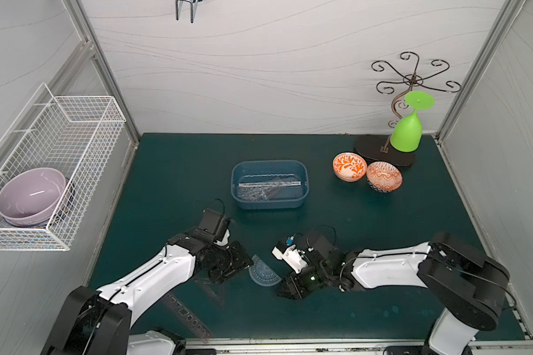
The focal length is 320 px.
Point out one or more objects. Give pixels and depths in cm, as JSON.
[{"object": "small clear triangle ruler", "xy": [218, 290], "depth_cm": 86.8}, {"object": "clear stencil template ruler", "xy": [262, 191], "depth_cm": 106.4}, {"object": "blue plastic storage box", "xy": [255, 184], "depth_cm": 107.8}, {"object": "long thin clear ruler", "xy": [264, 184], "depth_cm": 107.6}, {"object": "black metal cup stand", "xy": [378, 149], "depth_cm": 117.3}, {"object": "white wire basket", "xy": [61, 144], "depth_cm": 77.4}]
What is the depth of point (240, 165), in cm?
106.3
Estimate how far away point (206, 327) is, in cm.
80.8
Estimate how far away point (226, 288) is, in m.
0.869
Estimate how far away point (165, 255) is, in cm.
57.4
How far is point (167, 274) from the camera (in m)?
0.543
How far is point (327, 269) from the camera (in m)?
0.708
